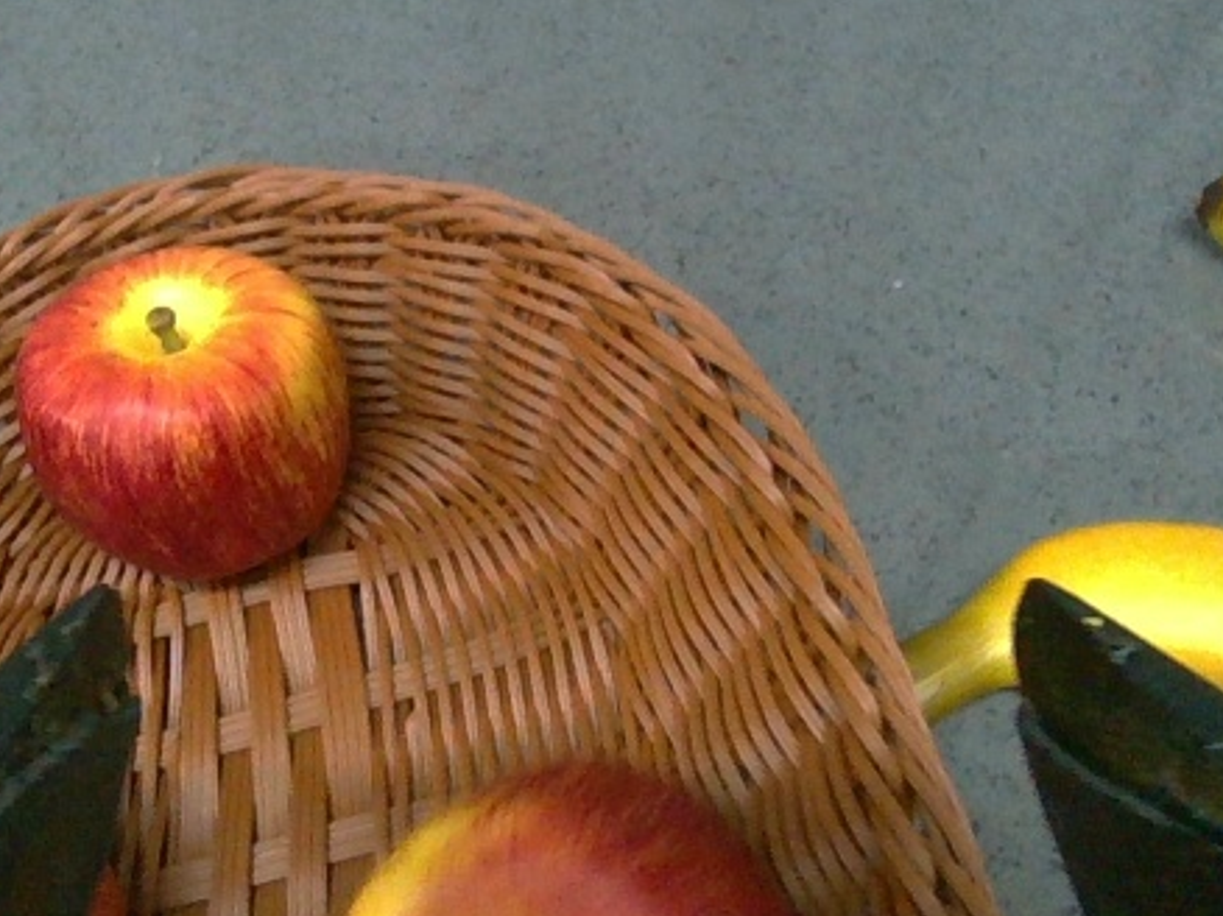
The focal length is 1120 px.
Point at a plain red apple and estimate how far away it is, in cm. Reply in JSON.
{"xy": [180, 378], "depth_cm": 22.2}
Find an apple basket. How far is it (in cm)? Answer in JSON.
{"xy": [590, 545], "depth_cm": 25.8}
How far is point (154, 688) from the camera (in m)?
0.25
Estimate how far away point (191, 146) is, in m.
0.40
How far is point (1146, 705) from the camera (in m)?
0.08
